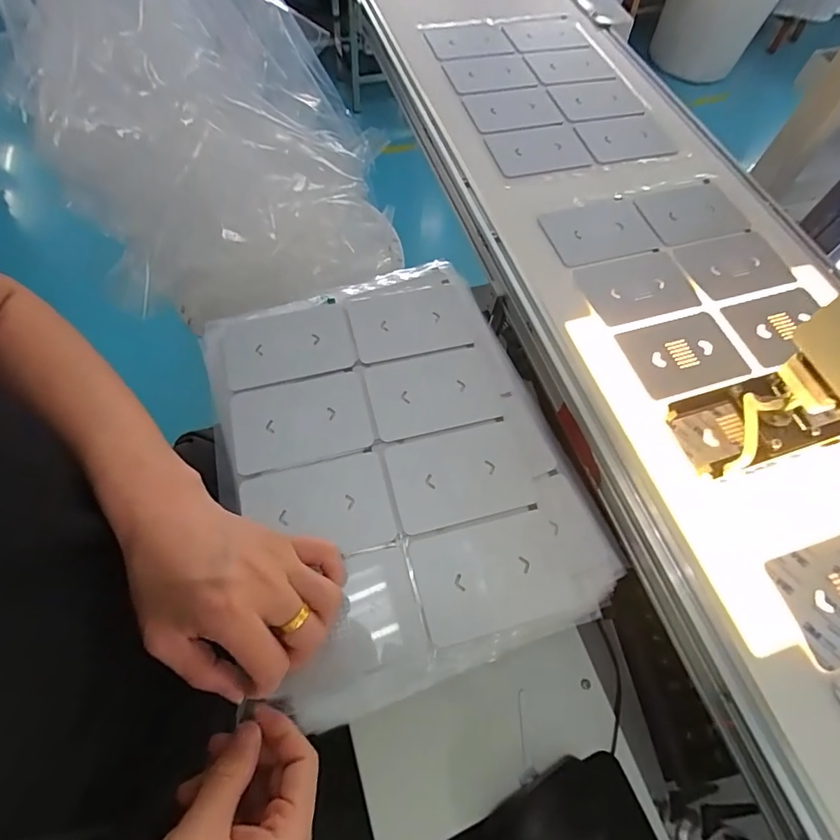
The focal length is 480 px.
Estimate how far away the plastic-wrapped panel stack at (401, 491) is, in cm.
41.3
